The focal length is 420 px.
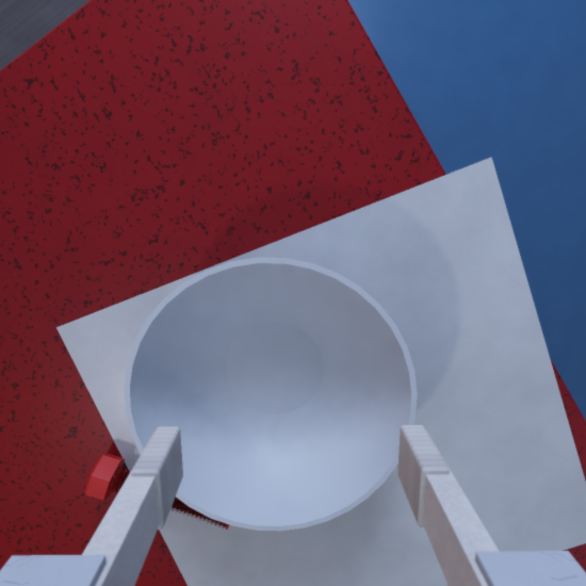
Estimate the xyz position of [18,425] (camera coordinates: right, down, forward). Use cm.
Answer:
(-18.9, 9.1, 28.7)

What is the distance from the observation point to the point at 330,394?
0.27 m

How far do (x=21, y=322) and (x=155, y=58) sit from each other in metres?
0.19

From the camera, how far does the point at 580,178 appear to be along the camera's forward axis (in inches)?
42.85

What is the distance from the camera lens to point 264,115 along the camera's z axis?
0.813 feet

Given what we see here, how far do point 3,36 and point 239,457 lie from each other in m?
0.69

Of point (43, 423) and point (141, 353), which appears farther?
point (43, 423)

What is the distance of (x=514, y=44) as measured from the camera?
103.0cm

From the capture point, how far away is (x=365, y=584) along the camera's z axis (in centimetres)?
30.7

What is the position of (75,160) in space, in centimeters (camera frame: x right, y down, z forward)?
(-13.2, -8.1, 25.4)

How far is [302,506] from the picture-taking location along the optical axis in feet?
0.81

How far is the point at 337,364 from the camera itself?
270 millimetres

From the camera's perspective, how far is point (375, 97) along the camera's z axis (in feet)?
0.81

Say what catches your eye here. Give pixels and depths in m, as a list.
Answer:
- bolt (113,479): 0.272 m
- bowl (273,391): 0.275 m

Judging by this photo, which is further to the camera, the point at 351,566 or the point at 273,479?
the point at 351,566

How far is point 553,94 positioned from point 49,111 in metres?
1.20

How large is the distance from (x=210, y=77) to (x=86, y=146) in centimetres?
8.5

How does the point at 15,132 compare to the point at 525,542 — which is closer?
the point at 15,132
